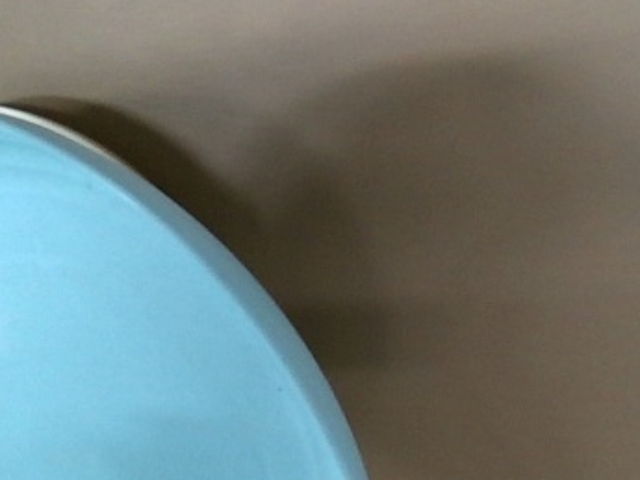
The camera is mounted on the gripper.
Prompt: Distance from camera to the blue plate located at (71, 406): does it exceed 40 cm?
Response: no

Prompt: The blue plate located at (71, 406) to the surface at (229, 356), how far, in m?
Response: About 0.060 m.

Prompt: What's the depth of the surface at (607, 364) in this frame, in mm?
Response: About 240 mm.

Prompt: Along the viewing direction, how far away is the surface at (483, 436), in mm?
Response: Close to 267 mm.

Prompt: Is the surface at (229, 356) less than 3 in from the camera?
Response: no

